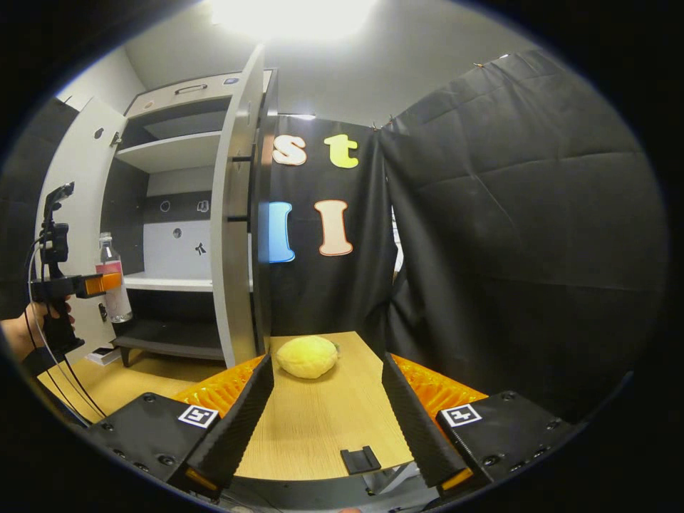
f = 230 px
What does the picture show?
A gripper's view of a yellow, fruit-like object on a wooden surface, beside an open cabinet and in front of black curtains with colourful letters.
I want to know how far the wooden table at 312,427 is from the camera. Give it in mm. No need to be exact.
The picture puts the wooden table at 312,427 at a depth of 385 mm.
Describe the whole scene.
A wide fisheye view looks over a light wooden surface with a yellow, fruit-like object on it, framed by two dark gripper jaws with orange parts. To the left is an open cabinet with shelves, and a hand at the edge works another gripper device by a clear bottle with a pinkish label. Black cloth hangs behind, with colourful letter shapes on it.
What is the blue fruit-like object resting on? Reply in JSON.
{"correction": "The fruit-like object is yellow, not blue.", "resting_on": "light wooden surface"}
